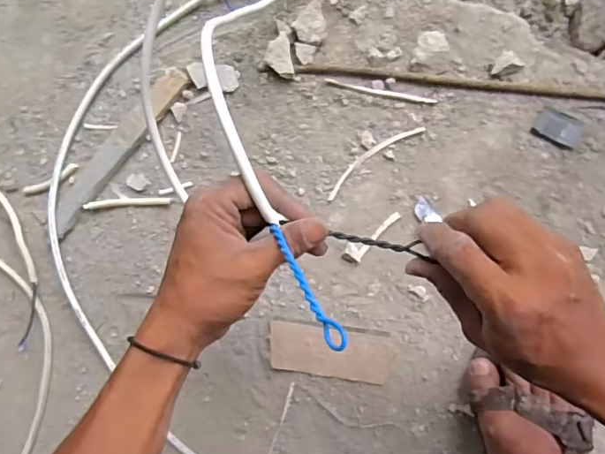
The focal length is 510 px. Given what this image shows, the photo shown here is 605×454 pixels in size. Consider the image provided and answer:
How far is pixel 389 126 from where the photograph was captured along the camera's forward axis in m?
0.59

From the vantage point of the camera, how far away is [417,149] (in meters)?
0.59

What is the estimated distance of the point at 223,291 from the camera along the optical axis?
32.7cm

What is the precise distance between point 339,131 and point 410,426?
0.35 m

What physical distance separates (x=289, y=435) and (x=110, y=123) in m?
0.44

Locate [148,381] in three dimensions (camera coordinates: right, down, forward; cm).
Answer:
(-10.0, 10.0, 32.3)

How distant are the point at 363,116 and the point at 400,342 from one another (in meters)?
0.27

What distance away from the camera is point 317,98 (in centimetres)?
60.3

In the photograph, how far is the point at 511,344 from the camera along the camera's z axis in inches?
11.84

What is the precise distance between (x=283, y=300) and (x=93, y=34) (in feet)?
1.36

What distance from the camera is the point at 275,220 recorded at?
0.36 meters

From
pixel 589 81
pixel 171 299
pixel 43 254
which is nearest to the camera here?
pixel 171 299

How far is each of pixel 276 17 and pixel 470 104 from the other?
0.24 m

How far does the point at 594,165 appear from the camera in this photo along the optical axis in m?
0.57

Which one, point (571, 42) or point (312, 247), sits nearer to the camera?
point (312, 247)

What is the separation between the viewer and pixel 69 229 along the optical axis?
0.63 metres

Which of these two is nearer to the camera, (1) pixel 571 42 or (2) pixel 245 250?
(2) pixel 245 250

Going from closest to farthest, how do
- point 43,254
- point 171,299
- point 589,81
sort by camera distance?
point 171,299 < point 589,81 < point 43,254

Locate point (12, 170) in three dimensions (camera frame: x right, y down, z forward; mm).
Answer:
(-374, -72, 647)

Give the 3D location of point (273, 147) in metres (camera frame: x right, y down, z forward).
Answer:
(-0.035, -0.093, 0.599)

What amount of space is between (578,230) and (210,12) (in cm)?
49.1

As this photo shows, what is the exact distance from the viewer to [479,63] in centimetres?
58.3

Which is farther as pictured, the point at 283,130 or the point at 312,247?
the point at 283,130
